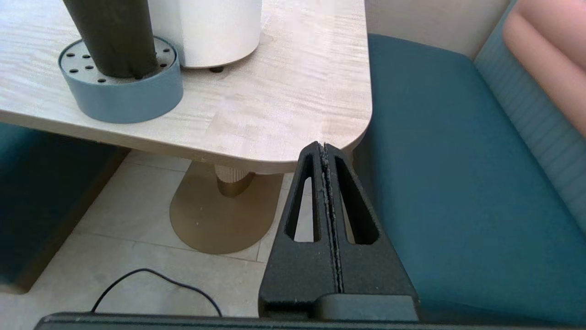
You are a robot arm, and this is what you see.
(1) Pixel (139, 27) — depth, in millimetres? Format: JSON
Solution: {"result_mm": 290}
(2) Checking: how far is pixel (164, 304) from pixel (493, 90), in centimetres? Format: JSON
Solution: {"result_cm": 142.4}
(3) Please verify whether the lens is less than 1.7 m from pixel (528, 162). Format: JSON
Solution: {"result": true}
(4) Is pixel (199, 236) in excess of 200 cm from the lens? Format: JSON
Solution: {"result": false}
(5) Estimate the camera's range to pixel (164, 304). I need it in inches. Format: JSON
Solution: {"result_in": 33.9}
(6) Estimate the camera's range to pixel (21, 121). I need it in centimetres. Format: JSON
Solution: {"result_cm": 32.7}
